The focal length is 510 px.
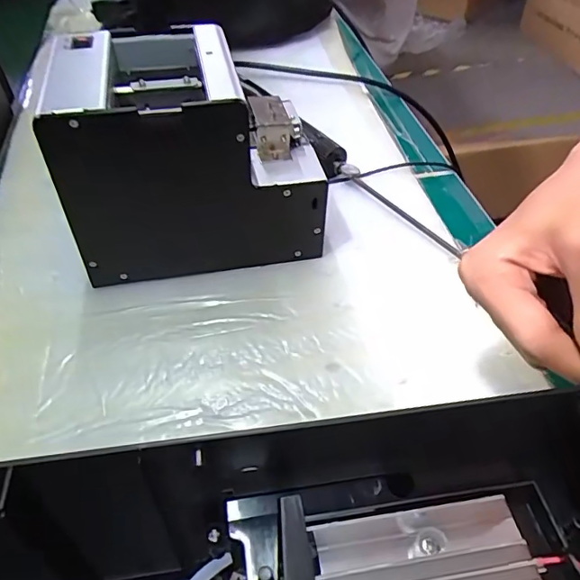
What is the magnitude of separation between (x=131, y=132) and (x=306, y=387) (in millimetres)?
191

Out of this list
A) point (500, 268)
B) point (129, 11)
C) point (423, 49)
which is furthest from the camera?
point (423, 49)

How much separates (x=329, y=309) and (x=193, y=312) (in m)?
0.100

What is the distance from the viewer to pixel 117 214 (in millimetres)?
348

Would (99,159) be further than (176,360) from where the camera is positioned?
No

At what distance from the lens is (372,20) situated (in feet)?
3.712

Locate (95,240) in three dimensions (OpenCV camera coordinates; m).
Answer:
(-0.137, -0.034, 0.358)

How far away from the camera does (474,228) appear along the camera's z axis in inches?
18.08

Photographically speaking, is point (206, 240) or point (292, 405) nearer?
point (292, 405)

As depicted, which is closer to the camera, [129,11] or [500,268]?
[500,268]

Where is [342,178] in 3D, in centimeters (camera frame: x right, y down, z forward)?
(5.0, -10.5, 48.3)

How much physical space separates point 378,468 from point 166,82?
28.5 centimetres

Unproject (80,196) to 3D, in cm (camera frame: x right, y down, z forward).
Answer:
(-13.5, -6.0, 33.0)

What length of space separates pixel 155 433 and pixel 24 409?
8.4cm

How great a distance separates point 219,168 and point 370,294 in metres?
0.147

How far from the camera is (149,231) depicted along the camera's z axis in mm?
364

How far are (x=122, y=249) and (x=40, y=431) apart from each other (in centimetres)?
13.3

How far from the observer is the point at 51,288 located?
391mm

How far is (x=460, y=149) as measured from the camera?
1152mm

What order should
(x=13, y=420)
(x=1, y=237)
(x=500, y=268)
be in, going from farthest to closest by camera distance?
(x=1, y=237) → (x=13, y=420) → (x=500, y=268)

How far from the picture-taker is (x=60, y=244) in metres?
0.420

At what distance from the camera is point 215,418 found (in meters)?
0.315

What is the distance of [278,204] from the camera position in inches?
14.48
